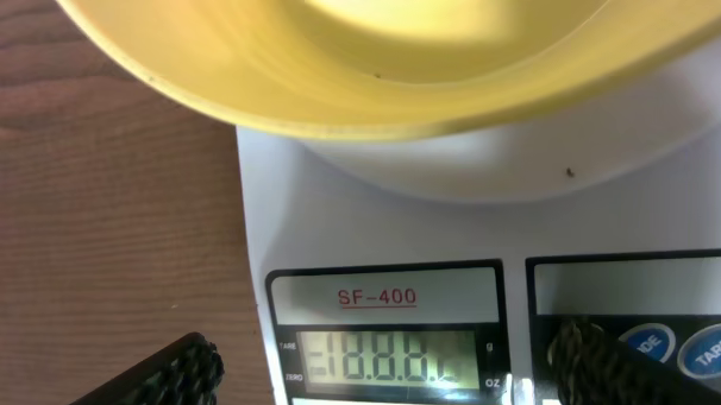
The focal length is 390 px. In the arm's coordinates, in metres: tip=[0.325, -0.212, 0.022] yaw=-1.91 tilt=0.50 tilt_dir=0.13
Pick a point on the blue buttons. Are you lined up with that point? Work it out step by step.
Blue buttons: pixel (714, 349)
Spot straight below the gripper: (391, 334)
Error right in the image ≈ 0.076 m
Error up in the image ≈ 0.003 m
Image right, in the arm's axes = (cos(yaw), sin(yaw)) = (cos(-1.91), sin(-1.91)) = (-0.333, -0.943)
Image up, in the arm's axes = (-sin(yaw), cos(yaw)) = (0.943, -0.333)
Move = error right * image right + error up * image up = 0.076 * (-0.333, -0.943) + 0.003 * (0.943, -0.333) = (-0.022, -0.073) m
New position = tip + move = (0.325, -0.212) + (-0.022, -0.073) = (0.303, -0.285) m
Length of the move = sqrt((-0.022)^2 + (-0.073)^2) = 0.076 m
Lined up (within 0.02 m)? 0.076 >= 0.02, so no
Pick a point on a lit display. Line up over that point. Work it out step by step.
Lit display: pixel (393, 355)
Spot straight below the gripper: (391, 334)
Error right in the image ≈ 0.000 m
Error up in the image ≈ -0.006 m
Image right, in the arm's axes = (cos(yaw), sin(yaw)) = (cos(-1.91), sin(-1.91)) = (-0.333, -0.943)
Image up, in the arm's axes = (-sin(yaw), cos(yaw)) = (0.943, -0.333)
Move = error right * image right + error up * image up = 0.000 * (-0.333, -0.943) + (-0.006) * (0.943, -0.333) = (-0.006, 0.002) m
New position = tip + move = (0.325, -0.212) + (-0.006, 0.002) = (0.319, -0.210) m
Length of the move = sqrt((-0.006)^2 + 0.002^2) = 0.006 m
Lined up before moving (within 0.02 m)? 0.006 < 0.02, so yes
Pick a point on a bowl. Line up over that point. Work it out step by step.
Bowl: pixel (393, 59)
Spot straight below the gripper: (391, 334)
Error right in the image ≈ 0.004 m
Error up in the image ≈ 0.068 m
Image right, in the arm's axes = (cos(yaw), sin(yaw)) = (cos(-1.91), sin(-1.91)) = (-0.333, -0.943)
Image up, in the arm's axes = (-sin(yaw), cos(yaw)) = (0.943, -0.333)
Move = error right * image right + error up * image up = 0.004 * (-0.333, -0.943) + 0.068 * (0.943, -0.333) = (0.063, -0.026) m
New position = tip + move = (0.325, -0.212) + (0.063, -0.026) = (0.388, -0.238) m
Length of the move = sqrt(0.063^2 + (-0.026)^2) = 0.068 m
Lined up before moving (within 0.02 m)? 0.068 >= 0.02, so no
